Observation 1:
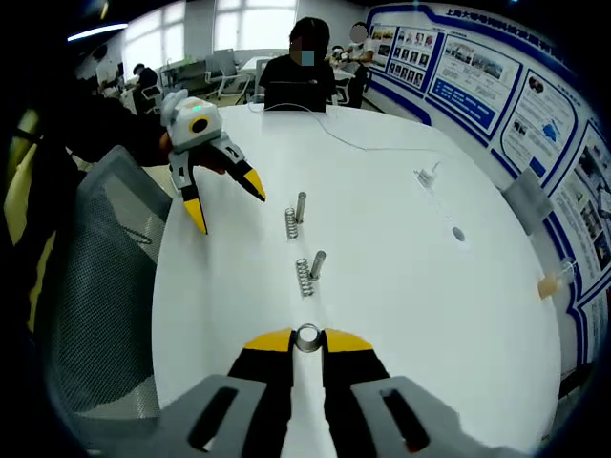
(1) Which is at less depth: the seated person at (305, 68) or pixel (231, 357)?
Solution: pixel (231, 357)
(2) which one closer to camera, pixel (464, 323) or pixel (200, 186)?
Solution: pixel (464, 323)
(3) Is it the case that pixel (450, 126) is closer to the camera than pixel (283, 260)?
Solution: No.
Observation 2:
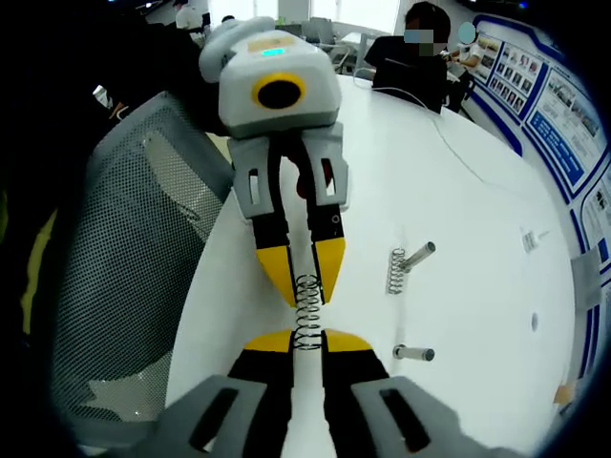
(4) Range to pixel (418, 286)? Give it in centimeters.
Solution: 20.7
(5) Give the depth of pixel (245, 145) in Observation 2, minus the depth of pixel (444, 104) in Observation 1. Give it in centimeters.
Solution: -152.7
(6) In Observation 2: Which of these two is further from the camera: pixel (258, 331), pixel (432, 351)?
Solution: pixel (258, 331)
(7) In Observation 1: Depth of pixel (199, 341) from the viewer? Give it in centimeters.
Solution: 20.0
